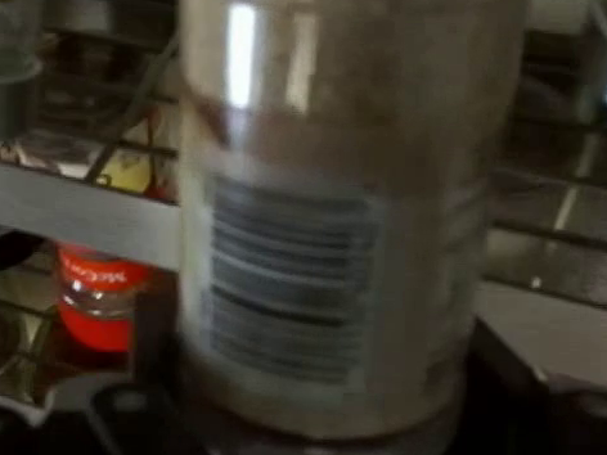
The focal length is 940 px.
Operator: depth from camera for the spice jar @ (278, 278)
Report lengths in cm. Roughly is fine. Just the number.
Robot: 12
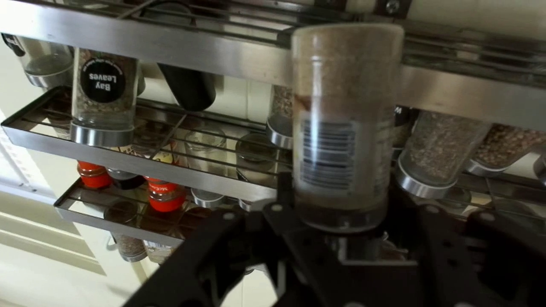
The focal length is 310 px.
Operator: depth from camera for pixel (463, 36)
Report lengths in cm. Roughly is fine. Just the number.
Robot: 24
